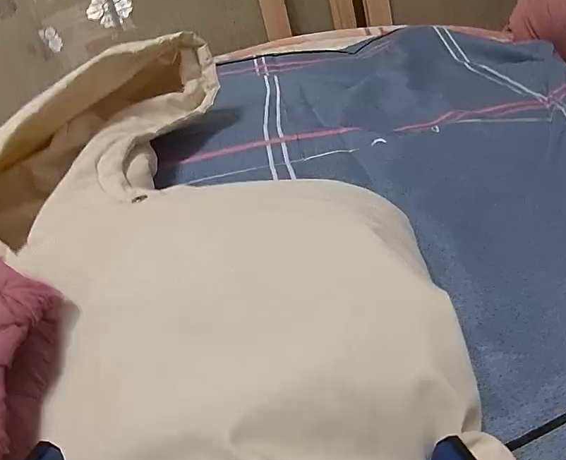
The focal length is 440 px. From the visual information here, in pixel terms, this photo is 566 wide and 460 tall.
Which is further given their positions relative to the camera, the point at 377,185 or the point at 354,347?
the point at 377,185

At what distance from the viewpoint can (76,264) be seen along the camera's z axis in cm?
19.0

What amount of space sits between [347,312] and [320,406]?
35mm

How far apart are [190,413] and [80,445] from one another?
0.041 meters

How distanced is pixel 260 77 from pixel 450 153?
0.375 m

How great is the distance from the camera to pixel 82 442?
4.51 inches

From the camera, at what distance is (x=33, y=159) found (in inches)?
13.73

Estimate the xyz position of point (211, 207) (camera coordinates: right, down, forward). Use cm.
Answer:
(-3.2, -1.1, 19.8)

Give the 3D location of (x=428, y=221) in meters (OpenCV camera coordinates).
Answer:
(0.092, -0.008, 0.266)

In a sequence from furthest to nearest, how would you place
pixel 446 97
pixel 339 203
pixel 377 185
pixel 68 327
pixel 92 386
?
pixel 446 97
pixel 377 185
pixel 339 203
pixel 68 327
pixel 92 386

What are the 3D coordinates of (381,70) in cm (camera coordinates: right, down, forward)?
(13.3, -22.0, 55.4)

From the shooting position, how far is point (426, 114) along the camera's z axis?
0.417m

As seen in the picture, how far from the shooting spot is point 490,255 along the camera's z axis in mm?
228

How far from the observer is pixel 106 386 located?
13.0 cm

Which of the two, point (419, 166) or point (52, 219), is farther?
point (419, 166)

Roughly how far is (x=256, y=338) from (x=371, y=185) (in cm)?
20.8

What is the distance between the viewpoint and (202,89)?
44.9 cm

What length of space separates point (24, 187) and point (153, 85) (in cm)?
17.9

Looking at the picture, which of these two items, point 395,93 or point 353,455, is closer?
point 353,455

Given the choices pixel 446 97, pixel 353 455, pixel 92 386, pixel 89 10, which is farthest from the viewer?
pixel 89 10

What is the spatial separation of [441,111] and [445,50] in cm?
24.9

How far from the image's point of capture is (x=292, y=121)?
458 millimetres

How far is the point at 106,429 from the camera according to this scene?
11.6cm
